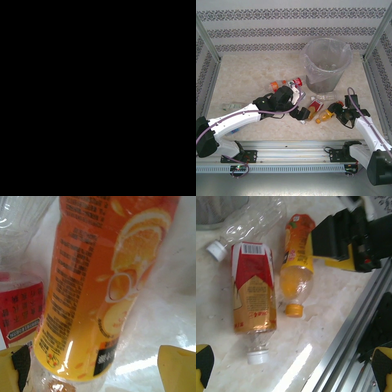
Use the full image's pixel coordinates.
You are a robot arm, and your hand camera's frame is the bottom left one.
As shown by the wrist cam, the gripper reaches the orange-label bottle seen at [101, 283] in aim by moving up.
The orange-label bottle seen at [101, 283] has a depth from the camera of 3.3 in.
